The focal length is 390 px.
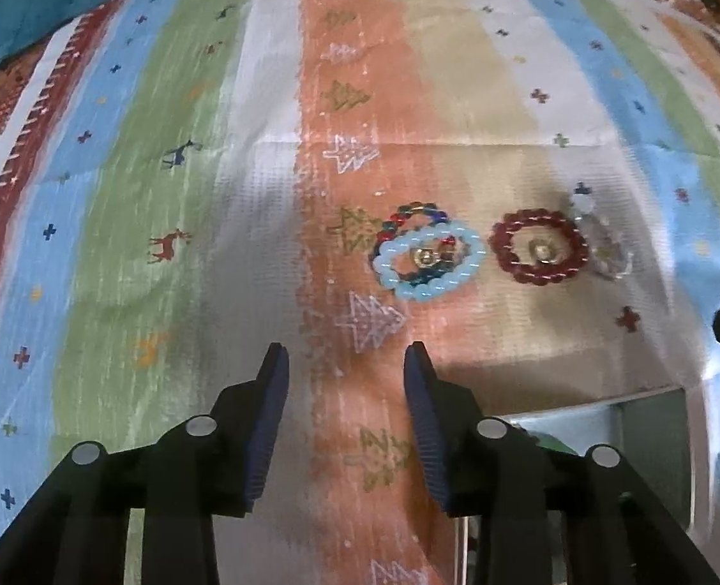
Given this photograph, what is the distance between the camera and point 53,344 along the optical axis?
0.736 feet

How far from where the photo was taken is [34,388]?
209 mm

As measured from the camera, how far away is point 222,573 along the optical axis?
17.5 cm

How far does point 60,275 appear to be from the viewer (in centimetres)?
24.6

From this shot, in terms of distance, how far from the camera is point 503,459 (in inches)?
2.67

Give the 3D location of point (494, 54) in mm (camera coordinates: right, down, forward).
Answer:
(145, -246, 340)

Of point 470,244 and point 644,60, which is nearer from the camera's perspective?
point 470,244

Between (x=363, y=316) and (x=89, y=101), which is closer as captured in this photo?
(x=363, y=316)

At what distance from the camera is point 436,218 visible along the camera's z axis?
26.8 cm

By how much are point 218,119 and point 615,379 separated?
1.221 feet

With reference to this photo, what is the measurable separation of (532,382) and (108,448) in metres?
0.272

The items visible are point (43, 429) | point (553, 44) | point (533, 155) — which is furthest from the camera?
point (553, 44)

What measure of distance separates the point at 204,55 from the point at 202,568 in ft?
1.424

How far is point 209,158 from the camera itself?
0.283m

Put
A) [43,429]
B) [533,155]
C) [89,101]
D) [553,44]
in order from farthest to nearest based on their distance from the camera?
[553,44]
[89,101]
[533,155]
[43,429]

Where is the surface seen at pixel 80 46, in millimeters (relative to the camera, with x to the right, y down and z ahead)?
(-391, -334, 360)

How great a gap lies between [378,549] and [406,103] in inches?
13.15

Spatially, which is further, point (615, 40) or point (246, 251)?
point (615, 40)

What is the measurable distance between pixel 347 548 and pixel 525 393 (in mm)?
140

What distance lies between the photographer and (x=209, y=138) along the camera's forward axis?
0.291 meters

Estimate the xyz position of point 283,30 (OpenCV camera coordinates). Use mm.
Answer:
(-80, -279, 346)

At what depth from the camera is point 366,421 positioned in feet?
0.705

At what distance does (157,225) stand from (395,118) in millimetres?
209
